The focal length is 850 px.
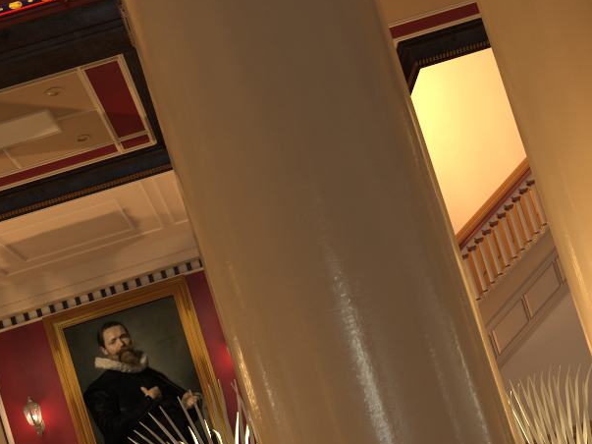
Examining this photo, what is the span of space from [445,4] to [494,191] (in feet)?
21.5

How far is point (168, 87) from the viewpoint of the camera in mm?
1208

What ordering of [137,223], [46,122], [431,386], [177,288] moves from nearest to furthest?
[431,386]
[46,122]
[137,223]
[177,288]

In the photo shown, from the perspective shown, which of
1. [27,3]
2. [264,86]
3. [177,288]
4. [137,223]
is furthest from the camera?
[177,288]

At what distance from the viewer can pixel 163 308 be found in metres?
14.9

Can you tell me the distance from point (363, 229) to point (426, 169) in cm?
16

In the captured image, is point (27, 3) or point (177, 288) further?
point (177, 288)

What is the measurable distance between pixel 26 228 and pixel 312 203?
11.9 m

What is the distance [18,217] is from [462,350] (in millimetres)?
11501

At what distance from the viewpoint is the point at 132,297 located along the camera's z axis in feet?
48.9

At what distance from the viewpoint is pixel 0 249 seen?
12.8 m

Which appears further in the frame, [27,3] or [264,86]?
[27,3]

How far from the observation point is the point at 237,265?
3.67ft

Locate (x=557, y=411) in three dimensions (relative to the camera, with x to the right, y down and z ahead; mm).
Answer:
(3507, 2465, 11033)

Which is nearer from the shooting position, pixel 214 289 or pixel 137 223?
pixel 214 289

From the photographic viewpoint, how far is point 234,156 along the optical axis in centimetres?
113

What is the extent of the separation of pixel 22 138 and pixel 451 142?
341 inches

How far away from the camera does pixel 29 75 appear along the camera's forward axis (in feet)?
25.6

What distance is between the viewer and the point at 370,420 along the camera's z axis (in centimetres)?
101

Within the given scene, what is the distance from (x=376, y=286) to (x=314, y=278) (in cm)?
8

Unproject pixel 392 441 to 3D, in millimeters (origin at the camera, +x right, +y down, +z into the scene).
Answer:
(120, 261, 1003)

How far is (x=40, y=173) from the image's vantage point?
34.5ft

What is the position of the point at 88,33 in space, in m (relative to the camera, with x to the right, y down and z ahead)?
(-1.73, -1.50, 7.60)
